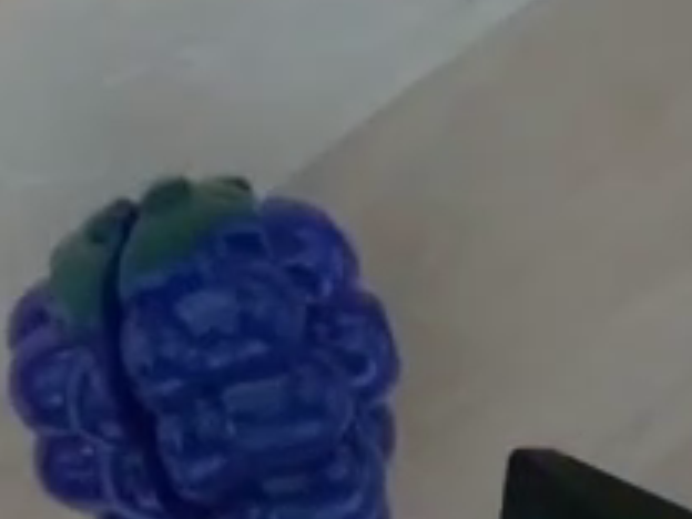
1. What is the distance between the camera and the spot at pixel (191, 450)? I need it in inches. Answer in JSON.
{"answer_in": 4.7}
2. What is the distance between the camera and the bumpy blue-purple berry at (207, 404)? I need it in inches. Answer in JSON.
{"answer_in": 4.7}
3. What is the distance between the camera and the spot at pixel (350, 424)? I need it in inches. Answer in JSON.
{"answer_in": 5.0}
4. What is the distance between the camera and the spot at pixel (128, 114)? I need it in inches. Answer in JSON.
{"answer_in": 6.2}
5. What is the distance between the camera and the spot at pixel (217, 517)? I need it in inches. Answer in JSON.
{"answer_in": 4.9}
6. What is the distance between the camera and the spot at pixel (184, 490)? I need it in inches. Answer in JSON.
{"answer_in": 4.8}
